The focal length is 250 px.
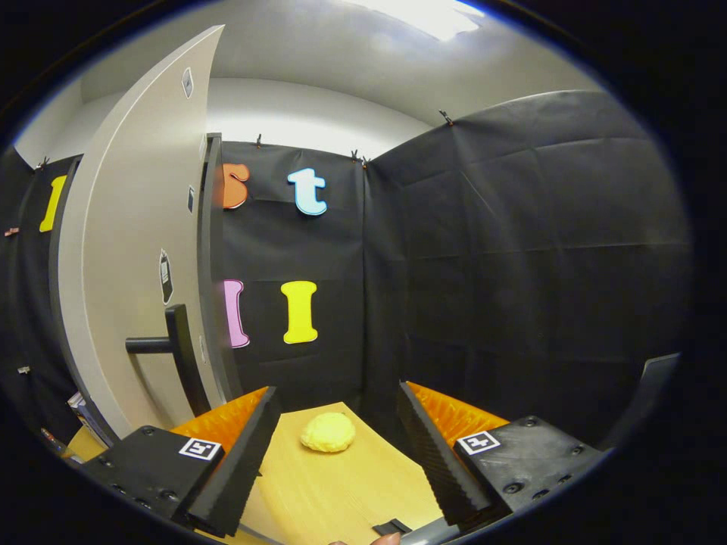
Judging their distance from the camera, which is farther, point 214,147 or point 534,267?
point 534,267

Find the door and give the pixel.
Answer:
(127, 250)

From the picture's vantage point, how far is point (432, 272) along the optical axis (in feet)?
2.649

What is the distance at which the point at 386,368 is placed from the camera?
0.975 metres

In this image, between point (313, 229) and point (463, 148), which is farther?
point (313, 229)

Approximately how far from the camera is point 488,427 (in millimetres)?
78

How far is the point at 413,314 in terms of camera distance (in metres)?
0.868

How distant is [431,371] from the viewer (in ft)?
2.554

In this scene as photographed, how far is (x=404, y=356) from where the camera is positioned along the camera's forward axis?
892 millimetres

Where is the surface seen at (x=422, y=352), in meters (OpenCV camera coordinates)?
(0.217, 0.322, 0.821)

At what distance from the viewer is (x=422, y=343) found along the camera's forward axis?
82.3 centimetres

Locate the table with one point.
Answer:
[332, 492]

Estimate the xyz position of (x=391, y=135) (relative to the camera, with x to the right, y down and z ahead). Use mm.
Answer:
(205, -983, 1318)

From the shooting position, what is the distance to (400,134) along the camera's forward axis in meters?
1.358

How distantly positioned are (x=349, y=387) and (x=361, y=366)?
0.420 feet

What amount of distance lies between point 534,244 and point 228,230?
3.204ft

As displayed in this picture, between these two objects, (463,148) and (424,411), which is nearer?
(424,411)

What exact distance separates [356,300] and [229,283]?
0.545 m

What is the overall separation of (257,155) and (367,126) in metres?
0.747
